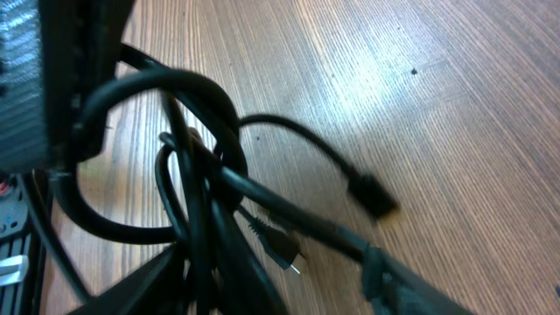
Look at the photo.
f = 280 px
Query: Can you tell whether the plug at <366, 189> is broader than 1 cm? Yes or no?
Result: Yes.
Query: Sanity check: how long is the plug at <366, 189> really? Give it in cm.
Result: About 3.7 cm.
